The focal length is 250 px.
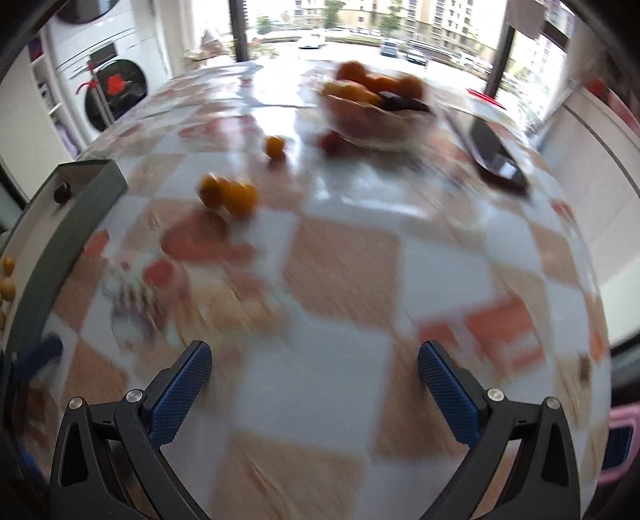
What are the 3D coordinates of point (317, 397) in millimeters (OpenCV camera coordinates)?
(2, 56, 103)

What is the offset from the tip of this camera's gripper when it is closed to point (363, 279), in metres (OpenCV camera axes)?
(0.026, -0.033, 0.002)

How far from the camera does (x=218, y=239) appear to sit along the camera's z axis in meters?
0.145

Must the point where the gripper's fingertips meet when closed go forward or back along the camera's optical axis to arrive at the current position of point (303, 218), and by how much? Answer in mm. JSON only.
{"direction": "forward", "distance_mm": 23}

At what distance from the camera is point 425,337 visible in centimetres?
11.5

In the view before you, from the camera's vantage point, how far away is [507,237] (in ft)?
0.487

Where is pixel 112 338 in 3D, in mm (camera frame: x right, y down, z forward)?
(-125, 40, 112)

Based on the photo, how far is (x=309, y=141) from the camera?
0.197 meters

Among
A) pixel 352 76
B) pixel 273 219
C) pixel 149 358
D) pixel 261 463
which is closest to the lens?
pixel 261 463

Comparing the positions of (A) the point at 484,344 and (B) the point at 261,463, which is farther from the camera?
(A) the point at 484,344

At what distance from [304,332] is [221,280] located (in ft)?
0.180

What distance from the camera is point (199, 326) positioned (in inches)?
4.65

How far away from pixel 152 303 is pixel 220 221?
2.71 inches

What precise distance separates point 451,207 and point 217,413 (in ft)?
0.655

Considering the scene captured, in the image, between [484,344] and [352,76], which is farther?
[352,76]

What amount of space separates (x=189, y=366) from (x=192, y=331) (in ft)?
0.111

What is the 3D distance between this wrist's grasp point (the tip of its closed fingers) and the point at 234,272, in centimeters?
5.9

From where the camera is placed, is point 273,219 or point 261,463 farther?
point 273,219

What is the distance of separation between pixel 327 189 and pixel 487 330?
13.9 cm

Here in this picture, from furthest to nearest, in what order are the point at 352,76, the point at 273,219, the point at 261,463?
the point at 352,76
the point at 273,219
the point at 261,463

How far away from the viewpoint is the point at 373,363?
0.360 feet

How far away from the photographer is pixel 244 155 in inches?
7.42

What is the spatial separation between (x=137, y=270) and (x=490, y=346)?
22.4 cm

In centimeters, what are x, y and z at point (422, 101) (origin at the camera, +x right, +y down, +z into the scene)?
(10.1, -16.0, 17.1)

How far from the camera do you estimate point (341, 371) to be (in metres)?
0.108

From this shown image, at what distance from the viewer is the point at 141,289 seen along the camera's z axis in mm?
128

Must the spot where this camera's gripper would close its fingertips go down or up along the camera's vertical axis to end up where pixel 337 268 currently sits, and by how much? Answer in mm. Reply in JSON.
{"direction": "up", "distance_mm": 39}
